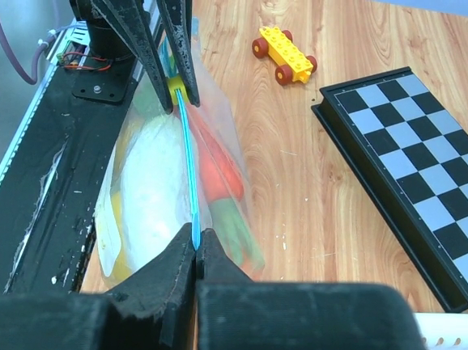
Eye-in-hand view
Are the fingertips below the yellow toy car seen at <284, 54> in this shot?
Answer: yes
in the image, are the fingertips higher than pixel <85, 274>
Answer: yes
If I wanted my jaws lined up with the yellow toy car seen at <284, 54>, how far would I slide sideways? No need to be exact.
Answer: right: 11 cm
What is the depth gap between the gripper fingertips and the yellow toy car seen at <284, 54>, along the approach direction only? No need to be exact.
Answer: 40 cm
